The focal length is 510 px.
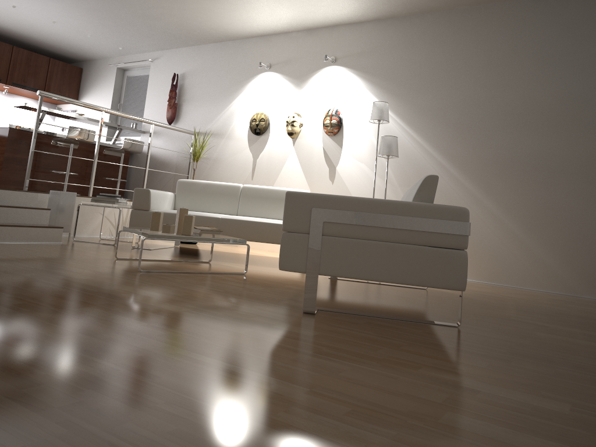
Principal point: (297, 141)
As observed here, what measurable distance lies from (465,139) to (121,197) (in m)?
3.60

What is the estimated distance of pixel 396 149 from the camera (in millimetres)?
4897

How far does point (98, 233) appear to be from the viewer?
5.91 m

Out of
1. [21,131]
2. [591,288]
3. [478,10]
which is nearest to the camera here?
[591,288]

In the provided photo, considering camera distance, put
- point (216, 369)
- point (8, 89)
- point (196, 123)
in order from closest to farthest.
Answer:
1. point (216, 369)
2. point (196, 123)
3. point (8, 89)

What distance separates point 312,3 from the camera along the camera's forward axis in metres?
5.67

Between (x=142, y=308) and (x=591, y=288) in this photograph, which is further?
(x=591, y=288)

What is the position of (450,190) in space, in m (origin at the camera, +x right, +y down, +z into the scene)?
(1.54, 0.49, 5.15)

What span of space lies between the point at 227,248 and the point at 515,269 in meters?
3.17

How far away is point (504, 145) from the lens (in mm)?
4939

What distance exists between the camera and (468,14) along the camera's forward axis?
17.6 feet

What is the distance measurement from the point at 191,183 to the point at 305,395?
4.37m

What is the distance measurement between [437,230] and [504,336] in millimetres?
566

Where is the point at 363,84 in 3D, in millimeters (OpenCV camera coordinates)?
(758, -663, 5903)

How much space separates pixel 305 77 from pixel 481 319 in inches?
162

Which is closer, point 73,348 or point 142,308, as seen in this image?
point 73,348

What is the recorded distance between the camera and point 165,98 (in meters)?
7.72

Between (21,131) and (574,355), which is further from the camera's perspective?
(21,131)

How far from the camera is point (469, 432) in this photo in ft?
3.87

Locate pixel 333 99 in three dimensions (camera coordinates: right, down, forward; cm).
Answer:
(43, -51, 608)

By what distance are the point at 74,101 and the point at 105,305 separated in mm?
4013

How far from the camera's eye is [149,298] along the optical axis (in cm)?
245

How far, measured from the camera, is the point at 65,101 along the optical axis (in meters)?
5.57
